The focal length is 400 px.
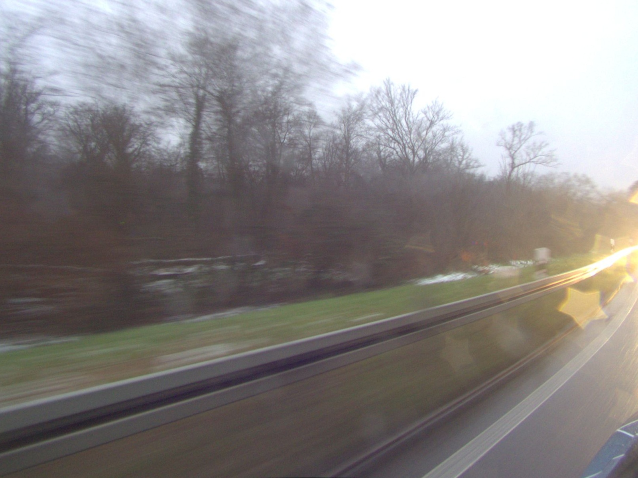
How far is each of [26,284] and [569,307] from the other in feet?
33.5

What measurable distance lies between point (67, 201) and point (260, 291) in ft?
19.9

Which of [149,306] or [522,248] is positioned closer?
[149,306]

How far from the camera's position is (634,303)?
28.9 feet

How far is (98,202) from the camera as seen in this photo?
335 inches

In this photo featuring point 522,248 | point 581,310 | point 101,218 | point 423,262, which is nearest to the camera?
point 581,310

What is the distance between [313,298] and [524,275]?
20.5ft

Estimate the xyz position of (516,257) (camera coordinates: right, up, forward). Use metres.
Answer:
(13.94, -1.28, 28.14)

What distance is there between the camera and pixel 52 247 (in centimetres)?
737

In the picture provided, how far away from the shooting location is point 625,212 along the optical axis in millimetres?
74594

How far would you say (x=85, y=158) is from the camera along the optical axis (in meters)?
9.33

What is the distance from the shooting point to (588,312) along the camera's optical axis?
24.1ft

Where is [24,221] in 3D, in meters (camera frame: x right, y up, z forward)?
(-6.13, 0.35, 8.12)

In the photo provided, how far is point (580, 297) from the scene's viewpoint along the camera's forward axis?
8.73 m

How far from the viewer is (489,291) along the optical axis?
871 centimetres

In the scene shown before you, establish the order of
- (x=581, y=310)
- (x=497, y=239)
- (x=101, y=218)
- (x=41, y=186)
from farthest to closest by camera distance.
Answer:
(x=497, y=239), (x=41, y=186), (x=101, y=218), (x=581, y=310)

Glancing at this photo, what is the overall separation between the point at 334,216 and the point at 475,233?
14.3 metres

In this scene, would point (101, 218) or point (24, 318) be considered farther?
point (101, 218)

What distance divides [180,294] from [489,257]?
20.1 m

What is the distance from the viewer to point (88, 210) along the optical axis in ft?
27.6

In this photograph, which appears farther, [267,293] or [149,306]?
[267,293]

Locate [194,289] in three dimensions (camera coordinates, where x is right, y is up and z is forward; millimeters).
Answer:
(-3304, -1289, 10444)

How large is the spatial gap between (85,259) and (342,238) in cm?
729
